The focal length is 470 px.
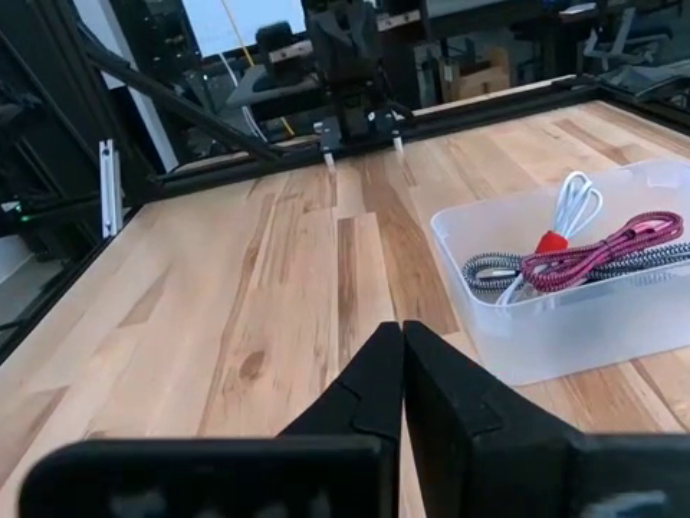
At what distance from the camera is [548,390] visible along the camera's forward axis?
266 millimetres

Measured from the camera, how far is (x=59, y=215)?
29.96 inches

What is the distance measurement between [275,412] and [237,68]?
3051 mm

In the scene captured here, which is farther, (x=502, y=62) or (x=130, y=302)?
(x=502, y=62)

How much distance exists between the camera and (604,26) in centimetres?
293.5

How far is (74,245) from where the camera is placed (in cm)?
74.5

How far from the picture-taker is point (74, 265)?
591 mm

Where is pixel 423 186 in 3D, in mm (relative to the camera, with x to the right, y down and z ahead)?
(95, -87, 556)

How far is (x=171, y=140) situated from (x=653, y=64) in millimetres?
3500

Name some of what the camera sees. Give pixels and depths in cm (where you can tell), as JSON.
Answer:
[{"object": "bin", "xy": [611, 320], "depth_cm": 24.5}, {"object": "USB-C cables", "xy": [598, 246]}]

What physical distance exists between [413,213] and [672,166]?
9.51 inches

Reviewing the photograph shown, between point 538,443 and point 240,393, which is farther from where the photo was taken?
point 240,393

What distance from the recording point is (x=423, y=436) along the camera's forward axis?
8.1 centimetres

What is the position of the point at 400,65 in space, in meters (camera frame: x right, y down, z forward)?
(0.126, -0.437, 1.043)

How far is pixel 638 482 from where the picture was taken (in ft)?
0.11

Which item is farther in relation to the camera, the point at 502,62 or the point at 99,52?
the point at 502,62

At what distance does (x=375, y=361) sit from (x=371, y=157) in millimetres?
627

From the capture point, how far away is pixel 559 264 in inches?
11.40
